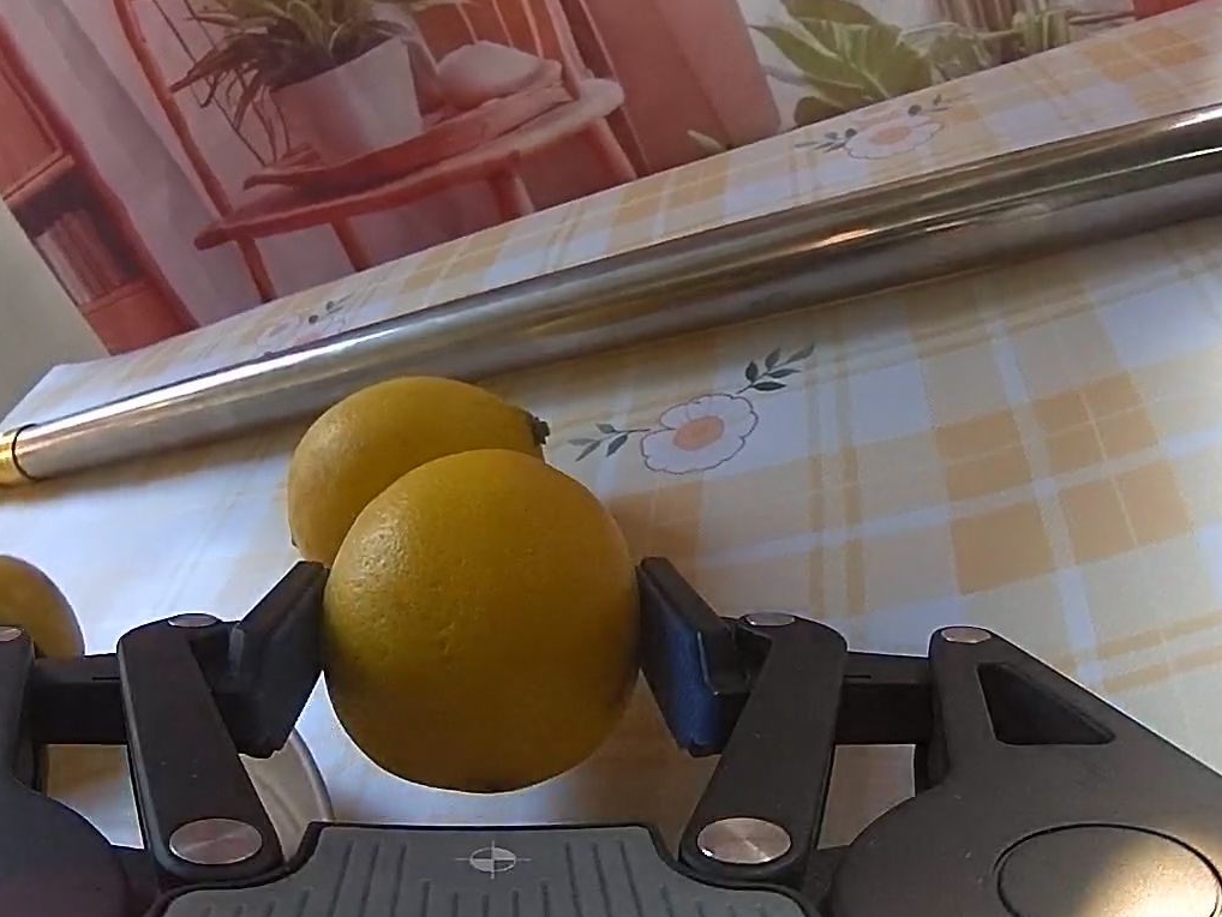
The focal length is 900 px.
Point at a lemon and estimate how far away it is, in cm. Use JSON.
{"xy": [479, 599], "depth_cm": 11.6}
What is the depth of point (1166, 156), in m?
0.17
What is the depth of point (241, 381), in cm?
33.3
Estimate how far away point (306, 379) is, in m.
0.32
